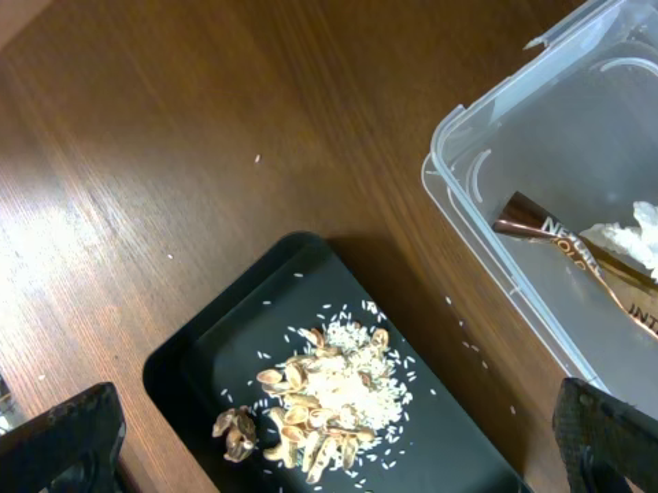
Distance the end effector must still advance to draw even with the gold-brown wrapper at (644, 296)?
168mm
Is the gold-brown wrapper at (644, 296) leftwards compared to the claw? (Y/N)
N
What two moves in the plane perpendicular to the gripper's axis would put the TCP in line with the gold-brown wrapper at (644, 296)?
right: 193mm, down: 79mm
